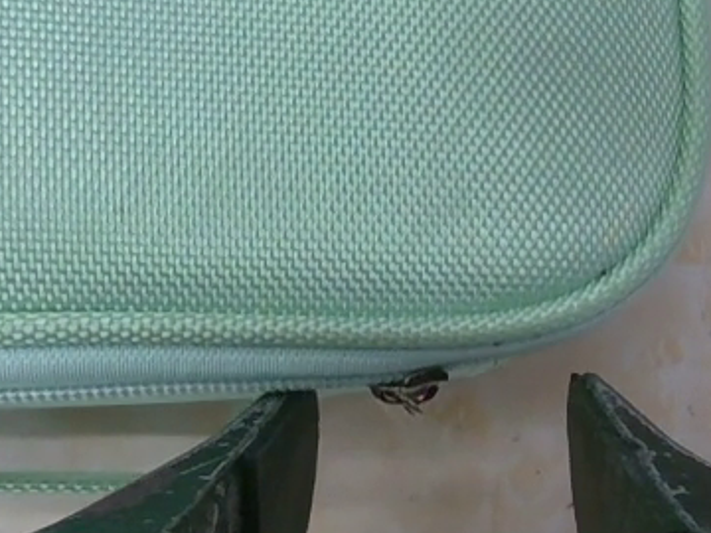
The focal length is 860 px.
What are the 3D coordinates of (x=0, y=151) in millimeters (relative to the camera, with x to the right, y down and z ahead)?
(-48, -16, 123)

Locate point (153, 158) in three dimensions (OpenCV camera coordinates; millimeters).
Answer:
(-28, -15, 124)

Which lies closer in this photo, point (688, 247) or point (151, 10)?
point (151, 10)

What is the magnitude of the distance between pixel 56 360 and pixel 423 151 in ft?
0.195

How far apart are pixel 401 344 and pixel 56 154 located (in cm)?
5.5

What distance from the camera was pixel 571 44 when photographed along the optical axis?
0.437ft

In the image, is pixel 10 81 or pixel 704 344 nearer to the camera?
pixel 10 81

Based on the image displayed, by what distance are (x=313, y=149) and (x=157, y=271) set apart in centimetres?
2.8

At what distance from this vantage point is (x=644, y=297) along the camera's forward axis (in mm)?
222

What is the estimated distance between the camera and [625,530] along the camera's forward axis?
0.312 feet

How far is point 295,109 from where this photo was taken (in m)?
0.127

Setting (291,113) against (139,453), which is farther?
(139,453)

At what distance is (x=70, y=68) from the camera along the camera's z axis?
0.412 ft

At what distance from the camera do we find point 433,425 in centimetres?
21.5

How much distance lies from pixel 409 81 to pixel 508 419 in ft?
0.371

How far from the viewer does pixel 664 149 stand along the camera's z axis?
132mm

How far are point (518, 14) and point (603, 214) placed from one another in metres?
0.034

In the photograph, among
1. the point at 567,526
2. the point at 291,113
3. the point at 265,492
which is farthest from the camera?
the point at 567,526

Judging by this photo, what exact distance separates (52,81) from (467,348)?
7.0 cm

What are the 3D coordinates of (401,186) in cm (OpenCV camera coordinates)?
(0.7, -1.2, 12.7)

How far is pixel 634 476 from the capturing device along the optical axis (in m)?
0.096

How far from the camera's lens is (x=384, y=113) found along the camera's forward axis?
12.8 centimetres

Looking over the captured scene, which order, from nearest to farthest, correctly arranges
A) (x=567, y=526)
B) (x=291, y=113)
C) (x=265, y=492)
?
(x=265, y=492)
(x=291, y=113)
(x=567, y=526)
